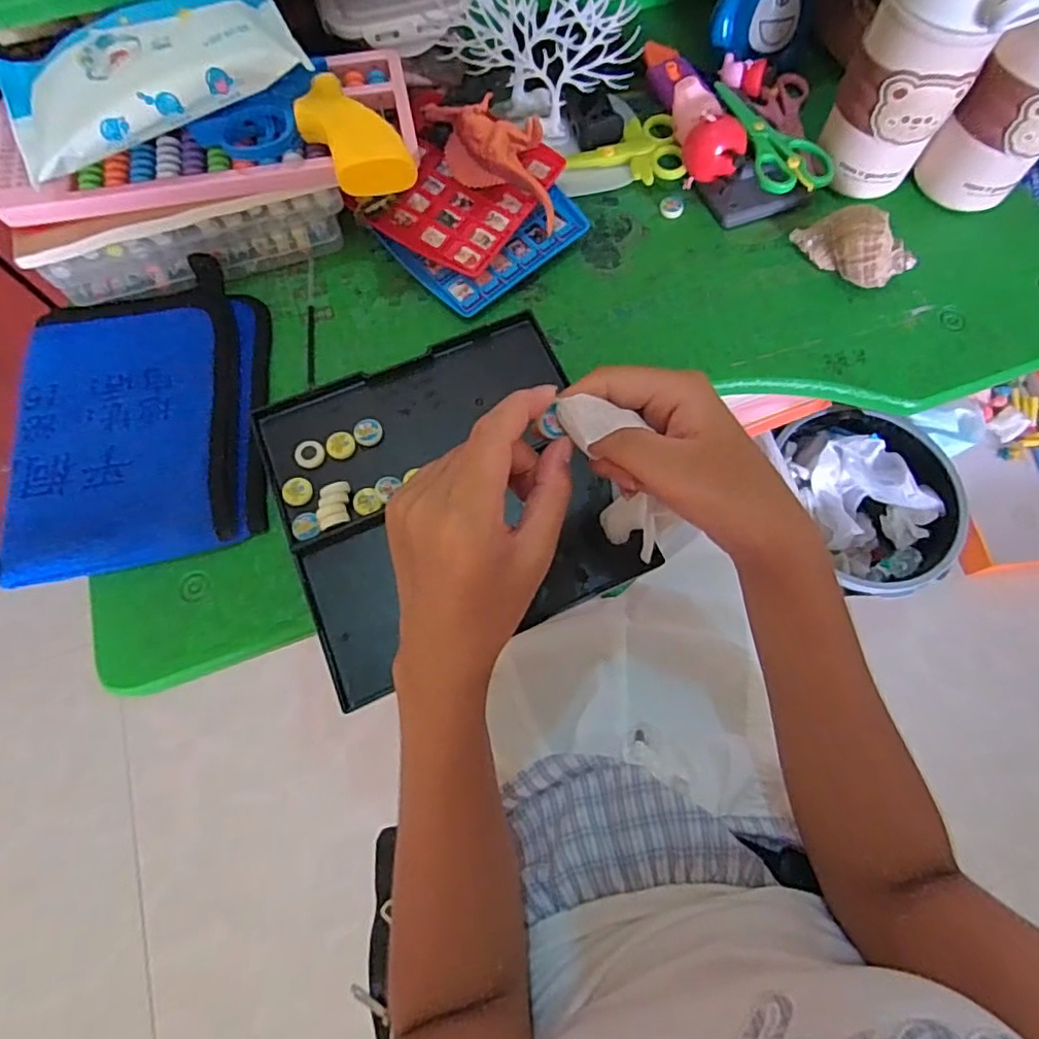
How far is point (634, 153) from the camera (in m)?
0.484
